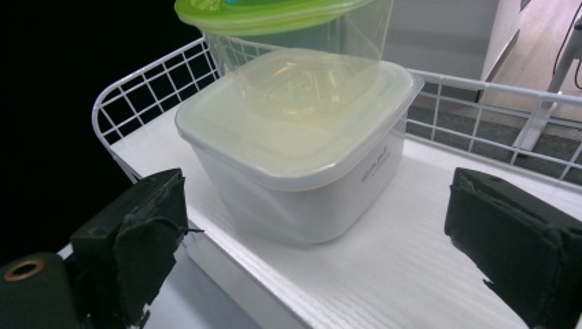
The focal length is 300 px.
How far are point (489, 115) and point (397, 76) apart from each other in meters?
1.56

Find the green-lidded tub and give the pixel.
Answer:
(275, 15)

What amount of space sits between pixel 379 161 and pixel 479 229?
85mm

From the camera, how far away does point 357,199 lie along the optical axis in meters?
0.16

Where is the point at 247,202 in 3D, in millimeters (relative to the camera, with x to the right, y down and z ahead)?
(-26, 23, 181)

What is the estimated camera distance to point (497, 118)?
1.41 meters

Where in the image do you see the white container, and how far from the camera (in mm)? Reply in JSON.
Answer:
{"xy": [302, 156], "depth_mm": 135}

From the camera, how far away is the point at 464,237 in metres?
0.09

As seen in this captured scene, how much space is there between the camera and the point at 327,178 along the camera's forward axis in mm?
128

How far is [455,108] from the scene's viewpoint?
1.53 metres

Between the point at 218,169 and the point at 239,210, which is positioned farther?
the point at 239,210

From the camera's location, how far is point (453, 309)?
135mm

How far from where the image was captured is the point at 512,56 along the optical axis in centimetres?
171.6

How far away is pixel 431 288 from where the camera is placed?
14.3cm

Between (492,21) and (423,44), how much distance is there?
31.4 cm

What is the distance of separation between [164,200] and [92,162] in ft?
2.69

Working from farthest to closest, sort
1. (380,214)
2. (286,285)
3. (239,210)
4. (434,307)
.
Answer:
(239,210) → (380,214) → (286,285) → (434,307)

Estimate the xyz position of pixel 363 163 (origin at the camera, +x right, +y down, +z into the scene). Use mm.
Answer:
(36, 0, 146)

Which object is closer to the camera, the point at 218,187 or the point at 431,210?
the point at 431,210
